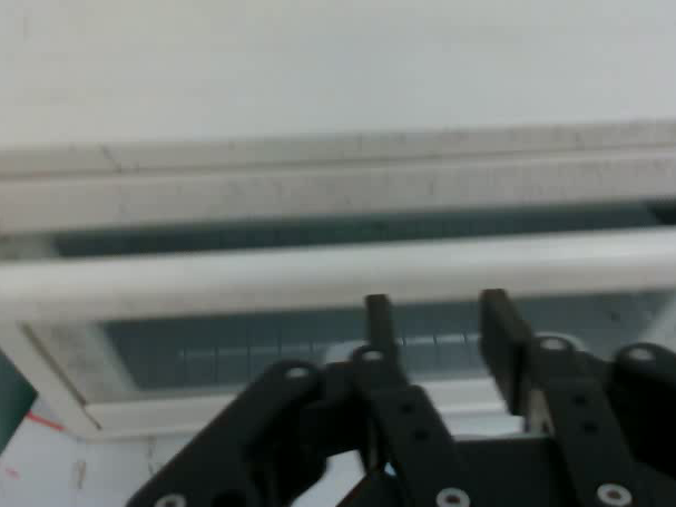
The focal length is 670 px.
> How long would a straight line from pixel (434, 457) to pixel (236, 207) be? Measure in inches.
My estimate is 7.1 inches.
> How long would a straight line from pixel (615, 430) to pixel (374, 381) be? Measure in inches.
My estimate is 1.8 inches.
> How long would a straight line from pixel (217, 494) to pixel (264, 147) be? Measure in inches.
My estimate is 6.3 inches.
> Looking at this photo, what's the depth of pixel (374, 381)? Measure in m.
Pixel (374, 381) sits about 0.136 metres away.
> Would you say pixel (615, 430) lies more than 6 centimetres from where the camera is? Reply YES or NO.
YES
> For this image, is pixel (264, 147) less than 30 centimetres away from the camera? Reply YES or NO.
YES
